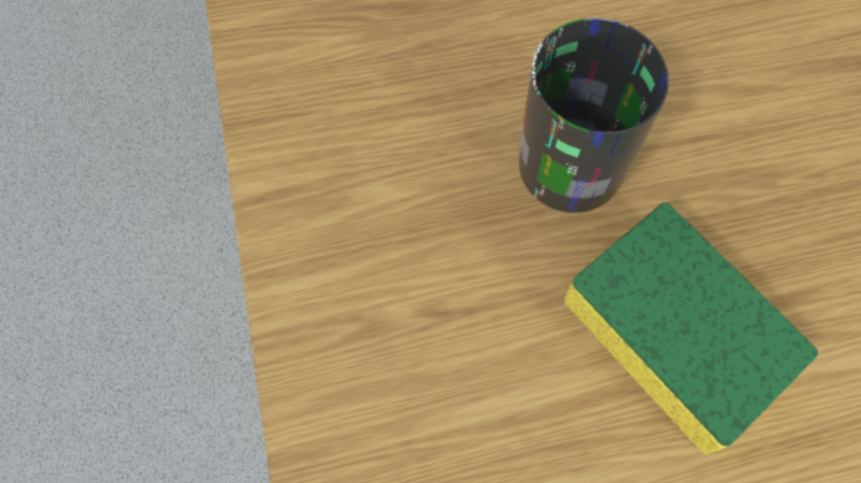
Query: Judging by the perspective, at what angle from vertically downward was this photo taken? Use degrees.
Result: 21 degrees
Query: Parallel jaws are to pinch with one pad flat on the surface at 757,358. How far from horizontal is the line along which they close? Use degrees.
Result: 90 degrees
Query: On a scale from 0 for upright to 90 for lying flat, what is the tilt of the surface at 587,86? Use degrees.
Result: 1 degree
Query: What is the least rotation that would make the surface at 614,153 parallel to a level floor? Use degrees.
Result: 89 degrees
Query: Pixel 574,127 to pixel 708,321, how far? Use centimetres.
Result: 11.7 centimeters
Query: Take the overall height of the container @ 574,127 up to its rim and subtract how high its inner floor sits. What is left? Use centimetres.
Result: 9.2 centimeters
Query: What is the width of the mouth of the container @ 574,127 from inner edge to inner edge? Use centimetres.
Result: 6.2 centimeters
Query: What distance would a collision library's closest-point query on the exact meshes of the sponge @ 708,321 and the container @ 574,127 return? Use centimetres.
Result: 2.4 centimeters
